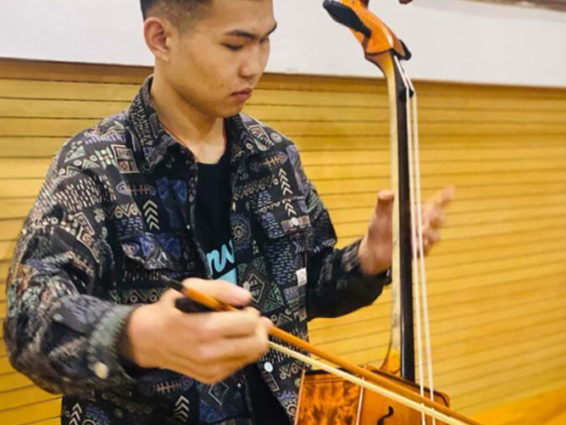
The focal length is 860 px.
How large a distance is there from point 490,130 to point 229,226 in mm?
1354

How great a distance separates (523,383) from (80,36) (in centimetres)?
177

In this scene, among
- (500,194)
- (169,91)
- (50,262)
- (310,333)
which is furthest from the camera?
(500,194)

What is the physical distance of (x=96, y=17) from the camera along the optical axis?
157 cm

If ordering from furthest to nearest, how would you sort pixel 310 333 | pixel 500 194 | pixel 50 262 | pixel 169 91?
pixel 500 194 → pixel 310 333 → pixel 169 91 → pixel 50 262

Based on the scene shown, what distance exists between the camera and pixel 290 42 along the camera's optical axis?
1.91m

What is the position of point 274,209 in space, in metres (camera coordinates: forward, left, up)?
(1.38, 0.01, 0.00)

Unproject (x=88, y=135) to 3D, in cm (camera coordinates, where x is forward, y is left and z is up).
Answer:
(124, 28, 11)

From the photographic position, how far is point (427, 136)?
7.60 ft

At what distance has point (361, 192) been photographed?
2160 mm

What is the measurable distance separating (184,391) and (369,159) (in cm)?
110

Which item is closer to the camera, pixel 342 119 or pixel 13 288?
pixel 13 288

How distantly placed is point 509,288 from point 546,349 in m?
0.29

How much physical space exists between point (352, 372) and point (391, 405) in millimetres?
135

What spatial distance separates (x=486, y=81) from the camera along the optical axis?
2389 millimetres

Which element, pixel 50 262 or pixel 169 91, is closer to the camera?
pixel 50 262

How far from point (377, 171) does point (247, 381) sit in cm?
101

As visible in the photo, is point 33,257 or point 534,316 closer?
point 33,257

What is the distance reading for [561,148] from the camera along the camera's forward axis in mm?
2715

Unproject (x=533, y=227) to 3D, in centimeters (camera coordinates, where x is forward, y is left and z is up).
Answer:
(266, -75, -5)

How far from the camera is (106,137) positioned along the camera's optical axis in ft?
4.08

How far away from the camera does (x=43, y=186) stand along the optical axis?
119 cm

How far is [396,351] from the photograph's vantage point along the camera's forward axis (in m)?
1.31
